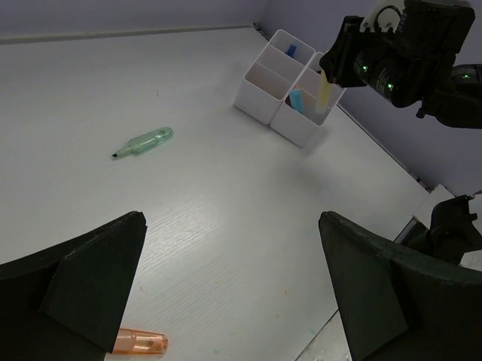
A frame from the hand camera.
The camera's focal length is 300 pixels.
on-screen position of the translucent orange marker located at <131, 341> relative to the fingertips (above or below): Below.
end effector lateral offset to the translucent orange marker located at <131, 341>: Left 5 inches.
